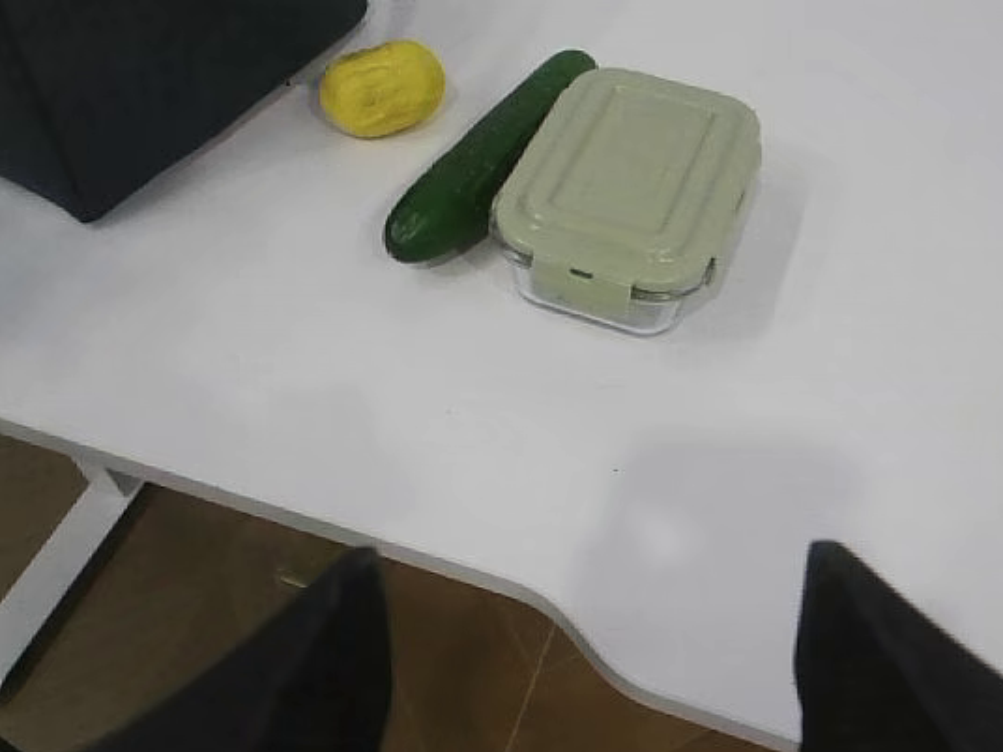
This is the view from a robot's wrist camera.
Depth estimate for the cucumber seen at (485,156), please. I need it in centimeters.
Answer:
The depth is 46.0 cm.
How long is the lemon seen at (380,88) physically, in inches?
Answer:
About 2.7 in.
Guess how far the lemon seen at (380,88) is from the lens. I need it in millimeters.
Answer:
It's roughly 491 mm from the lens.
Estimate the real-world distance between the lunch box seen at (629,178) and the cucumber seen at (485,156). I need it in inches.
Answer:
I'd say 3.3 in.
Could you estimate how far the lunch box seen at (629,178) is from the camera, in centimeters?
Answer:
Roughly 41.9 cm.
